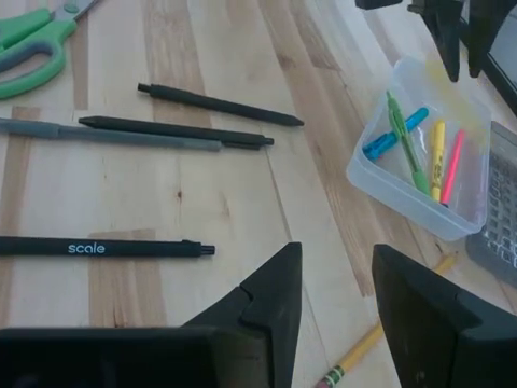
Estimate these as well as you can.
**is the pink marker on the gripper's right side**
Yes

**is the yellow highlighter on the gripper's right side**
Yes

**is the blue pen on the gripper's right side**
Yes

